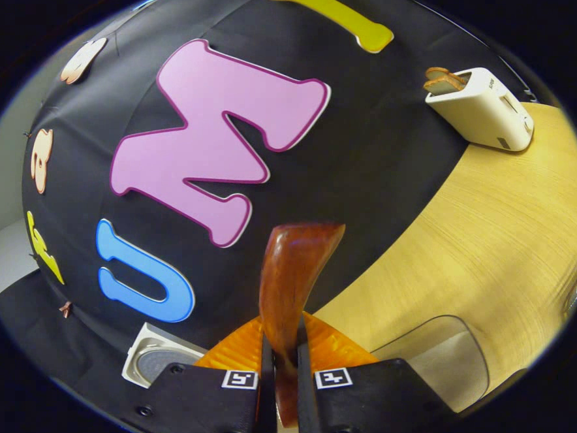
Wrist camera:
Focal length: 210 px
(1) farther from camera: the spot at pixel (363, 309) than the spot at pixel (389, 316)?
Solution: Yes.
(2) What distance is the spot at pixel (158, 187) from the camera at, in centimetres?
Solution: 32.2
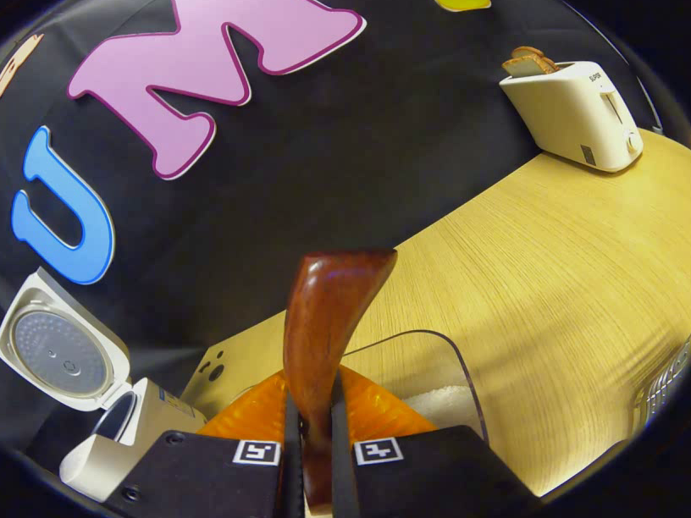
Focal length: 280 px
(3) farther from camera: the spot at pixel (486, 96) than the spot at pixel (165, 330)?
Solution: No.
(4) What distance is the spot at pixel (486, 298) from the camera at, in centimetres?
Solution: 27.2
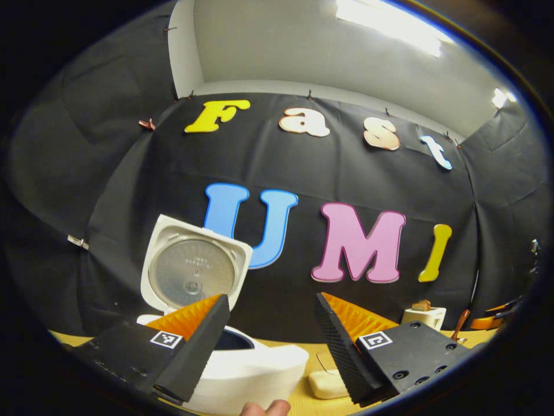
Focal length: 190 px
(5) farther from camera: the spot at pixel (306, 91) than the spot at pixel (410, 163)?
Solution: Yes.
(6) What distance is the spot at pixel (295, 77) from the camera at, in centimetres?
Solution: 116.2
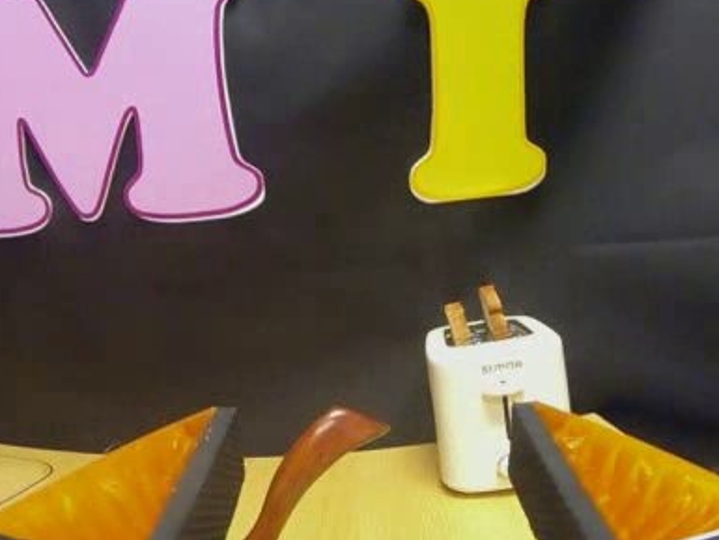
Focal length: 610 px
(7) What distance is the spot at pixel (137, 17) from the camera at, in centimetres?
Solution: 56.0
